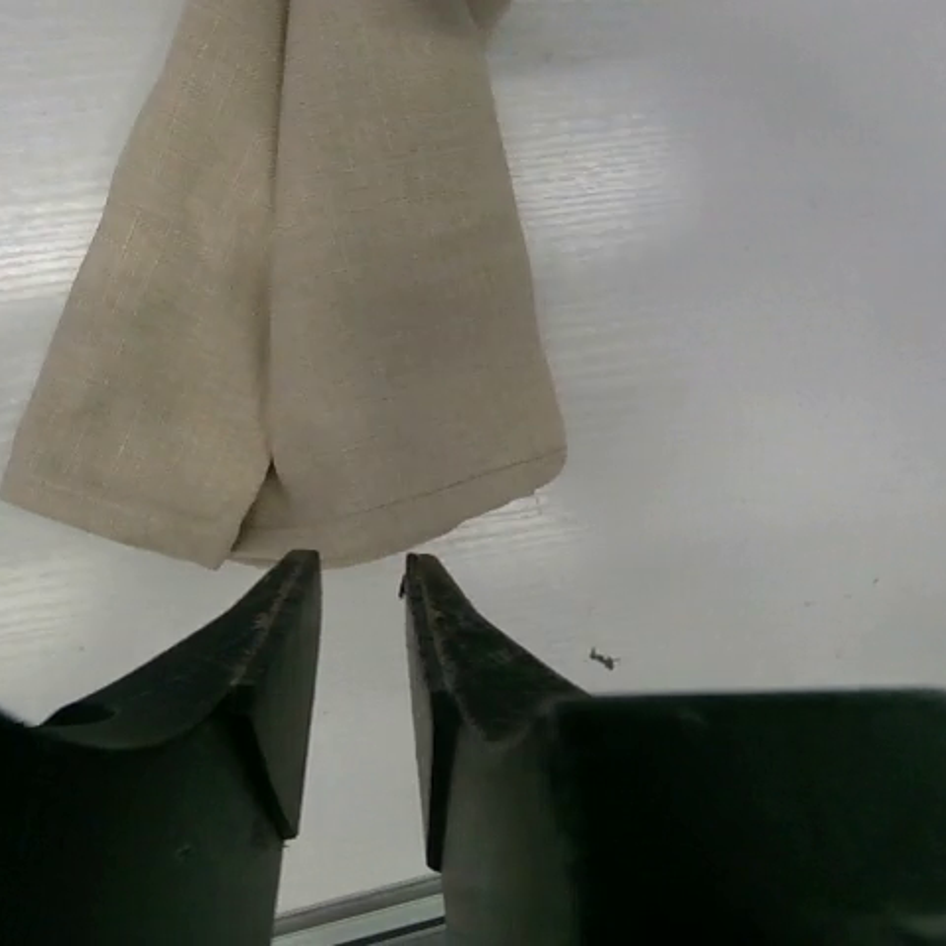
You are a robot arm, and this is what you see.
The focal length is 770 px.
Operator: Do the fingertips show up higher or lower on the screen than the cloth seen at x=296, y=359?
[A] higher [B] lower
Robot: B
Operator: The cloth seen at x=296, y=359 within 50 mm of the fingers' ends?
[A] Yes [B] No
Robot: B
